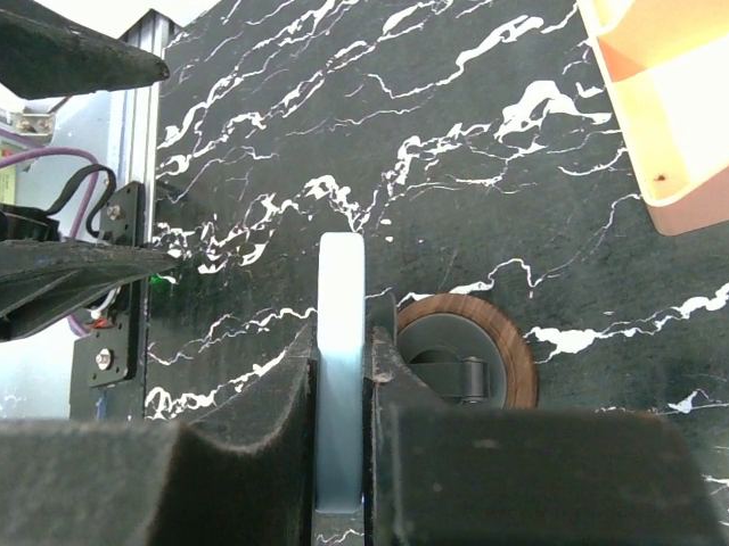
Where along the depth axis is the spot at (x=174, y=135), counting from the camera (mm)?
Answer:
482 mm
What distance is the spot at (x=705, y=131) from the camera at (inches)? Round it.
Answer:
8 in
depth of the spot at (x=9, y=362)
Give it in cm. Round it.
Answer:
61 cm
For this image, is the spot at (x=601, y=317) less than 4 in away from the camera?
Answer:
no
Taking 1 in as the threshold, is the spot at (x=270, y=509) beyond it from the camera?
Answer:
yes
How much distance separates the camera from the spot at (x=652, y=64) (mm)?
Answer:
228 mm
